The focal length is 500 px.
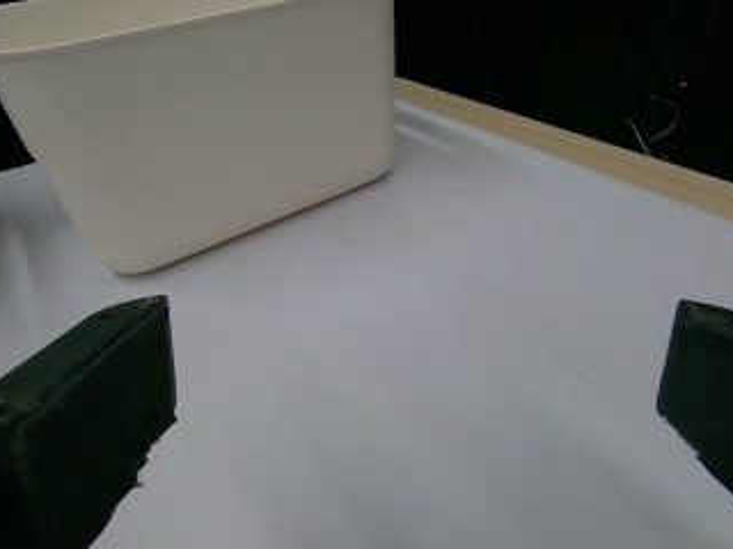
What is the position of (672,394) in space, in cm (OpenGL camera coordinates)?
(4.9, -1.9, -8.0)

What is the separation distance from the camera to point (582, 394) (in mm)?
231

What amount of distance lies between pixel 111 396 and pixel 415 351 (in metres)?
0.205

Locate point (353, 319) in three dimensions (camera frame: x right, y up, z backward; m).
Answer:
(-0.007, -0.026, -0.285)

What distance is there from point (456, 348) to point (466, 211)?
136 mm

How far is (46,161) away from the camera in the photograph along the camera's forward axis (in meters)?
0.270

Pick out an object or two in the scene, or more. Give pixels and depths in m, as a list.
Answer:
- bin (191, 115): 0.288 m

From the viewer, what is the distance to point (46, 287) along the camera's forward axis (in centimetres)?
33.1

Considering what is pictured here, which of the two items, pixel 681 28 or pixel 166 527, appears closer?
pixel 166 527

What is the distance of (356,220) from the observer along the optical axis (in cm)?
36.6

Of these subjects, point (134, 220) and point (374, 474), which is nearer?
point (374, 474)

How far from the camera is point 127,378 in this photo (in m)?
0.072

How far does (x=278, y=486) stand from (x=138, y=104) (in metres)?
0.211

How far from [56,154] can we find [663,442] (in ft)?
1.074

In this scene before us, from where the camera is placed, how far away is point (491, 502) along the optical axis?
19.6 cm

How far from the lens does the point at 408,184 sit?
40.2 centimetres

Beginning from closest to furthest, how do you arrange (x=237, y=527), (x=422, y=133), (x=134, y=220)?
(x=237, y=527)
(x=134, y=220)
(x=422, y=133)

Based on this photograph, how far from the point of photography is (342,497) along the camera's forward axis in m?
0.203
